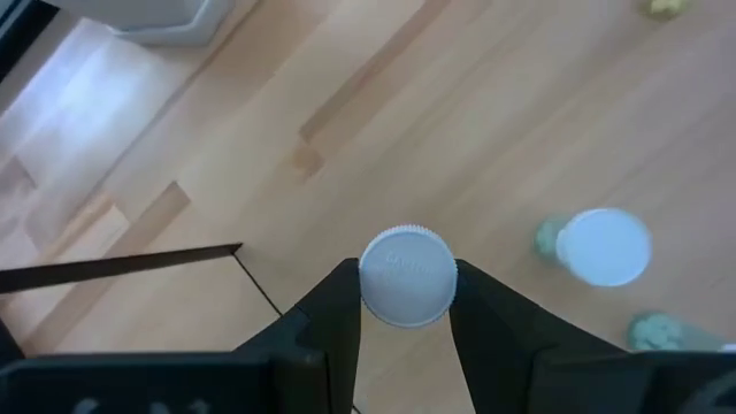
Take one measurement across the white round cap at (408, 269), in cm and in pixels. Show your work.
Real span ≈ 2.6 cm
Edges: (408, 225), (408, 327)
Apparent span = 327 - 225 = 102 px
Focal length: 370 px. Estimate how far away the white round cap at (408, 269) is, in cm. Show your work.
Depth = focal length · real span / apparent span = 370 · 2.6 / 102 = 9.4 cm
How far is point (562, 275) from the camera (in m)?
0.183
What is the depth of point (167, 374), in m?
0.036
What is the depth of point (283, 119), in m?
0.265
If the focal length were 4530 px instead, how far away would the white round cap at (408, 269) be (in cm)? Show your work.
Depth = focal length · real span / apparent span = 4530 · 2.6 / 102 = 115.5 cm
